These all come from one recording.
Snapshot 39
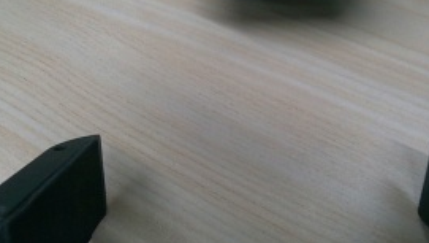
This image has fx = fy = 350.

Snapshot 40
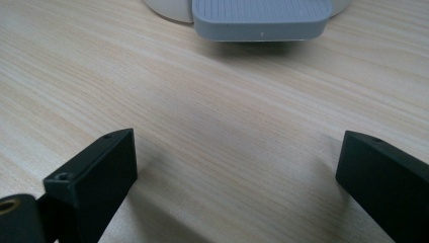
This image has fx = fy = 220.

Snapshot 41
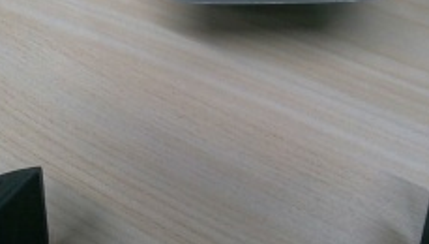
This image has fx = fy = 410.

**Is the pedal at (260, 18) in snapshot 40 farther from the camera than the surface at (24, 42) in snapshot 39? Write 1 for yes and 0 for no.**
0

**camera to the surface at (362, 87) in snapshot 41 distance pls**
about 5.0 inches

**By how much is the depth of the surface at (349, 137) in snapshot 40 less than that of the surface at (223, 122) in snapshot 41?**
1.5 inches

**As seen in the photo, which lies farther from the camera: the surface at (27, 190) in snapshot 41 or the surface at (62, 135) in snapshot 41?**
the surface at (62, 135) in snapshot 41

